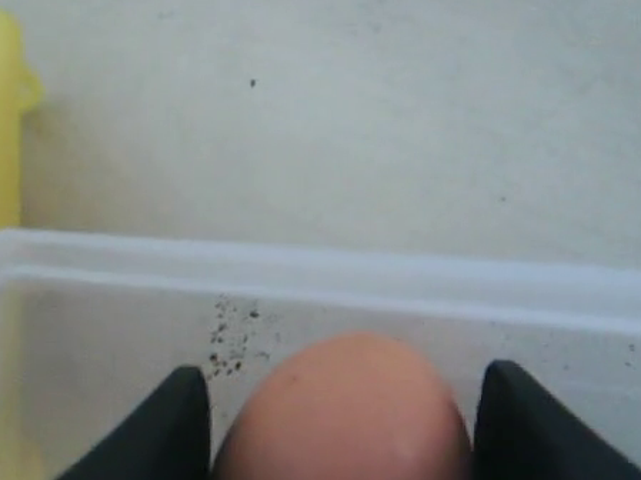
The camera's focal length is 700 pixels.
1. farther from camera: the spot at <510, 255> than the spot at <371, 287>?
yes
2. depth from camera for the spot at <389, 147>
~14.6 centimeters
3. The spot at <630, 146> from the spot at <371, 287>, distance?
~7.4 centimeters
